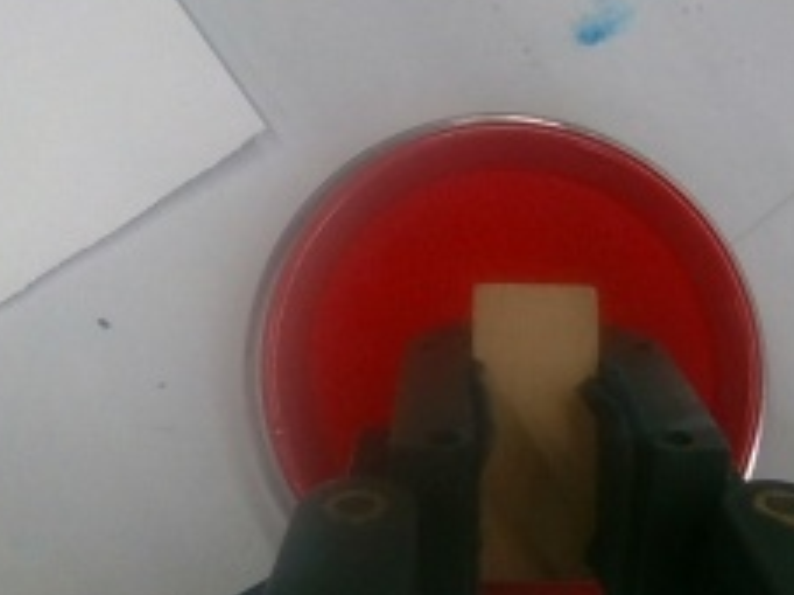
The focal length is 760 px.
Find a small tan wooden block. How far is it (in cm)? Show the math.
Pixel: (533, 323)
Endpoints: (535, 285), (535, 579)
Apparent size = 579 - 285 = 294 px
Physical size ≈ 3.6 cm
Distance = focal length * physical size / apparent size = 760 * 3.6 / 294 = 9.3 cm
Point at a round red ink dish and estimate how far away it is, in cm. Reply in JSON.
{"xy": [494, 201], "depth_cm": 11.9}
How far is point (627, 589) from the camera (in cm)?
8.0
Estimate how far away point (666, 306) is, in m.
0.120
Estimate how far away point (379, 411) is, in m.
0.114
